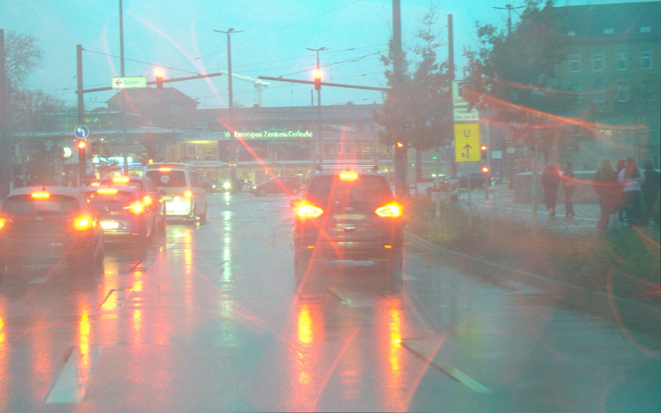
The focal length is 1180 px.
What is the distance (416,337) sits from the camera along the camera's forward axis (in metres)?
26.9

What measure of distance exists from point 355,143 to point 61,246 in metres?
9.75

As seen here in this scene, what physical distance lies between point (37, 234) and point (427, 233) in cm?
1070

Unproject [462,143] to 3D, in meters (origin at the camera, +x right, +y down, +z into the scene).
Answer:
(3.05, -1.34, 26.76)

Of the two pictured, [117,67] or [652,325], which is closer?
[652,325]

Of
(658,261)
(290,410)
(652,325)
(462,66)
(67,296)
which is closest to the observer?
(290,410)

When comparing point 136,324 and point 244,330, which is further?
point 136,324

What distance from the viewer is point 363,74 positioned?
88.1 feet

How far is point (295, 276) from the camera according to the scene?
62.3 feet

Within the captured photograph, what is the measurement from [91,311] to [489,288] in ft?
35.4

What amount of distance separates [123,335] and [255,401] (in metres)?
43.6

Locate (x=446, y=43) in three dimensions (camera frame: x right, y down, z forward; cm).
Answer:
(268, -358, 2675)

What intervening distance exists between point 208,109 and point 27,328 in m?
33.3

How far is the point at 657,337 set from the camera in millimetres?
13667

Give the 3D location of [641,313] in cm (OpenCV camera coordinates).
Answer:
(363, 127, 1366)

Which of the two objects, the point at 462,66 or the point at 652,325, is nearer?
the point at 652,325

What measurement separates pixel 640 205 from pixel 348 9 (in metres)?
8.25

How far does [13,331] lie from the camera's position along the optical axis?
18.7 m

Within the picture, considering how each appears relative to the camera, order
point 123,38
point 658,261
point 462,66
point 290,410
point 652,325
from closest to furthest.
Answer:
point 290,410 < point 652,325 < point 658,261 < point 462,66 < point 123,38

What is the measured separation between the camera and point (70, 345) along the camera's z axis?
18774 mm

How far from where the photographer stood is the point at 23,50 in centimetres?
4987

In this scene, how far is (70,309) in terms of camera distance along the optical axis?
18821 mm

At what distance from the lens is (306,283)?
18.9 m
